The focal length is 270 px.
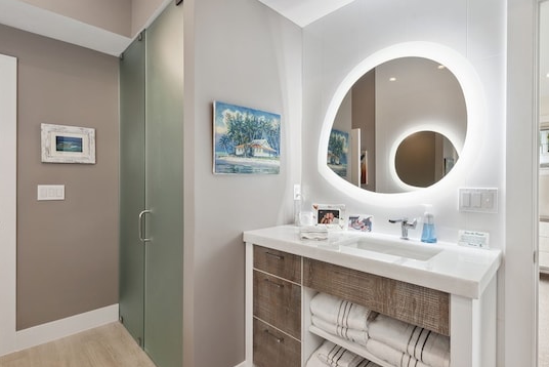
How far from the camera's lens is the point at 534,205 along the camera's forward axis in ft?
3.73

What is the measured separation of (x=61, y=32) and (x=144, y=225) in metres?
1.64

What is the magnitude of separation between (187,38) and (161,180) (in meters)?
0.90

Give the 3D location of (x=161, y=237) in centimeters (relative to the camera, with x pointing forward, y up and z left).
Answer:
(190, -36, 75)

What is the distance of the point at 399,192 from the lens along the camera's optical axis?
164 cm

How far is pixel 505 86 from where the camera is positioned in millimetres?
1217

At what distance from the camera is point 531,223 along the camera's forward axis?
1131mm

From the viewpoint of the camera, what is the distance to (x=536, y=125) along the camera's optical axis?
115cm

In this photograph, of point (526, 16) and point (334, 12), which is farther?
point (334, 12)

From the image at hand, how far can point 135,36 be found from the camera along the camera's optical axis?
2300 millimetres

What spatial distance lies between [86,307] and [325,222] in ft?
7.35

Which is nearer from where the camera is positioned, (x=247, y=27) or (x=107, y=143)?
(x=247, y=27)

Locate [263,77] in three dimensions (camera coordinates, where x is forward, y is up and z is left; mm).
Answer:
(1886, 721, 66)

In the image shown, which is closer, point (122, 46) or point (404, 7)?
point (404, 7)

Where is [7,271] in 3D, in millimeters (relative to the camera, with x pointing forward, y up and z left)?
(2171, -649, 1963)

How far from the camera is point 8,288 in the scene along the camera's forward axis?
2176 millimetres

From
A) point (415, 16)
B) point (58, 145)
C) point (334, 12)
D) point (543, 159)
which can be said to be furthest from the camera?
point (543, 159)

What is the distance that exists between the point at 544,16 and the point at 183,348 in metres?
3.16

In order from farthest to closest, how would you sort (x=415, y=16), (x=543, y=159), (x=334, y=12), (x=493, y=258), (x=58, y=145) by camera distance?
(x=543, y=159)
(x=58, y=145)
(x=334, y=12)
(x=415, y=16)
(x=493, y=258)

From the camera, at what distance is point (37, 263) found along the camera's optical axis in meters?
2.31

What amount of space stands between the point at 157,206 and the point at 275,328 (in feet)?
3.70

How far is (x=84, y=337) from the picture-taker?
237 centimetres

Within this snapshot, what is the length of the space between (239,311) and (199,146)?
41.2 inches
